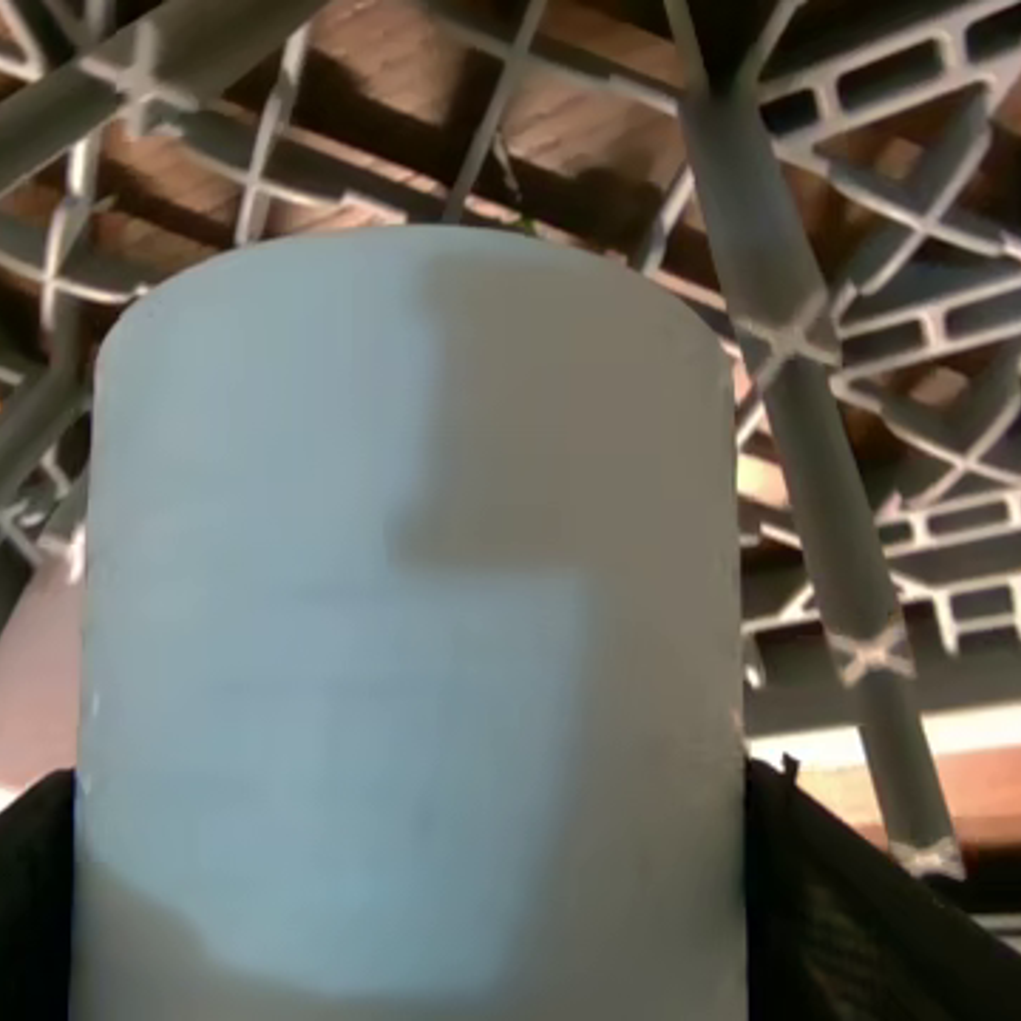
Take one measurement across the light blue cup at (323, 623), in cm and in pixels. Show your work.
Actual size ≈ 6.0 cm
Opposite edges: (86, 623), (738, 623)
Size in the image = 738 - 86 = 652 px
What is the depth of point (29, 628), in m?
0.204
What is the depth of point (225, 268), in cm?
7.9
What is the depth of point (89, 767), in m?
0.083
